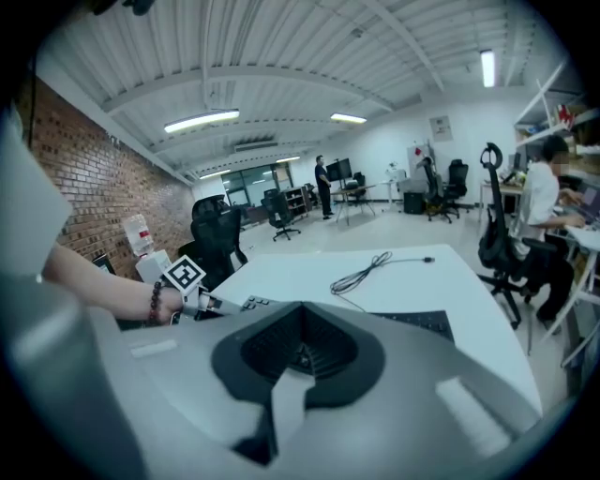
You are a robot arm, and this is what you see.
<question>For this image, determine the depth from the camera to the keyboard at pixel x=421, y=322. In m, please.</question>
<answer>0.168 metres.</answer>
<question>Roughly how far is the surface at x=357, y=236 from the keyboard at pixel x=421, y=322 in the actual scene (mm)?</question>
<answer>2298 millimetres.</answer>
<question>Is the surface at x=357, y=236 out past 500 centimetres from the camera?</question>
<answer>No.</answer>
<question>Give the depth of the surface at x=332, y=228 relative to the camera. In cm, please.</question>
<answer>299.8 centimetres.</answer>
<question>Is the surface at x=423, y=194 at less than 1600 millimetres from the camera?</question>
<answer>No.</answer>
